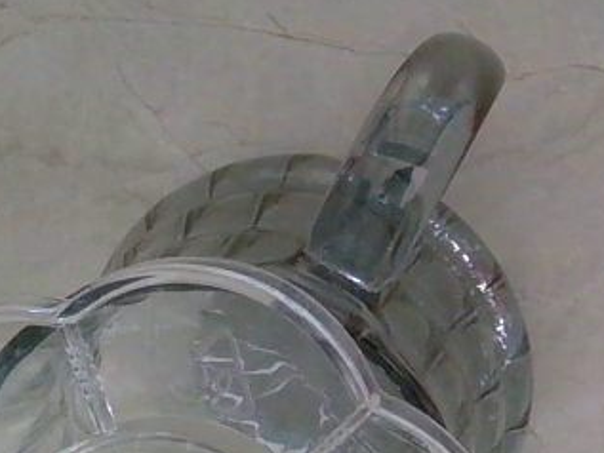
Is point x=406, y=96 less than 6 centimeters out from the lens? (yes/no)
no

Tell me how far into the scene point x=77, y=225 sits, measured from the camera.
approximately 0.210 meters

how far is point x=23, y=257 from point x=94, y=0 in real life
approximately 0.071 meters

